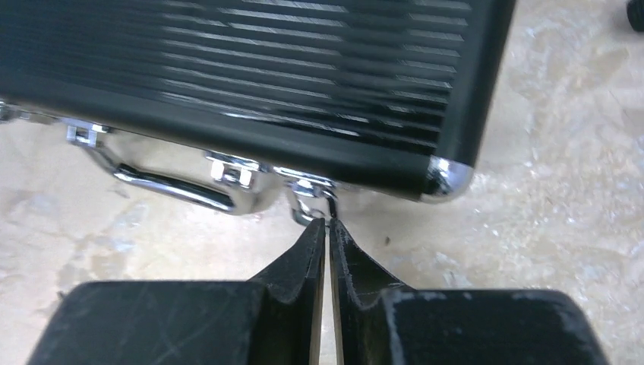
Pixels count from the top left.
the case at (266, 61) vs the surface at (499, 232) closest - The case at (266, 61).
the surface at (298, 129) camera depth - 115 millimeters.
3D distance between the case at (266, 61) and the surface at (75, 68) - 90 millimeters.
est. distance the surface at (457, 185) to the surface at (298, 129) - 56 millimeters.
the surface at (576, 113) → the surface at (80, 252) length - 303 millimeters.
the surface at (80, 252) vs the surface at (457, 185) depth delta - 117 millimeters.
